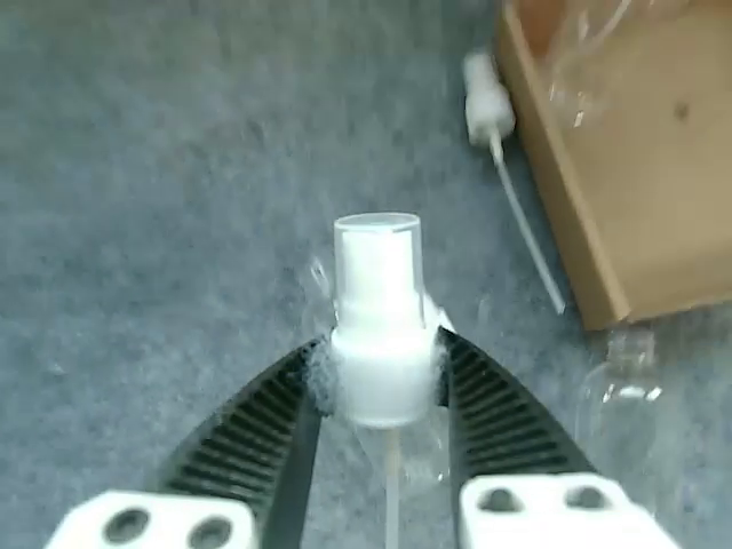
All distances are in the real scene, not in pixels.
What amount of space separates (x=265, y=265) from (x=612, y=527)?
0.220 meters

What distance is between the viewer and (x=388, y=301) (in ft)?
0.386

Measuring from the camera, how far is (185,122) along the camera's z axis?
286 millimetres

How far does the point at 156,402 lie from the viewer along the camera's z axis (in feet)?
0.858

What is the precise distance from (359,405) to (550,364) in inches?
6.33

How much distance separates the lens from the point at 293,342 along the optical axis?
0.857ft

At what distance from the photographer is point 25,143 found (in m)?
0.293

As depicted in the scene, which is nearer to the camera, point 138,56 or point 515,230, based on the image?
point 515,230

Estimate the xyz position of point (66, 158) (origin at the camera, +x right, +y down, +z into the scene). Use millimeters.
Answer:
(-166, -64, 289)

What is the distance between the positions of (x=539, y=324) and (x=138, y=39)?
0.888 ft

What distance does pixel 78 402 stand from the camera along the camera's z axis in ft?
0.870

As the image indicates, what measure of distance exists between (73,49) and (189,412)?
0.716ft

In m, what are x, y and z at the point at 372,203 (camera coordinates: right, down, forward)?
(0.003, -0.037, 0.270)

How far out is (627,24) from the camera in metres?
0.273

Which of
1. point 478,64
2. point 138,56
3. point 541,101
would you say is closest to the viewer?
point 541,101

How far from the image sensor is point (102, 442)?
26.0 cm

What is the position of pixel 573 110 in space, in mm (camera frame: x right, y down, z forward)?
(107, -84, 267)

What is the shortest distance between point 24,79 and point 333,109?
7.20 inches

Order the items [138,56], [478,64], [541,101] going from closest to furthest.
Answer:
[541,101]
[478,64]
[138,56]

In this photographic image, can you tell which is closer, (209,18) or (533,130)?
(533,130)

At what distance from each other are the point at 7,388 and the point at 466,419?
0.885 ft

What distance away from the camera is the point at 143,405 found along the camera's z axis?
0.859 feet

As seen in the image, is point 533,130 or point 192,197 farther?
point 192,197
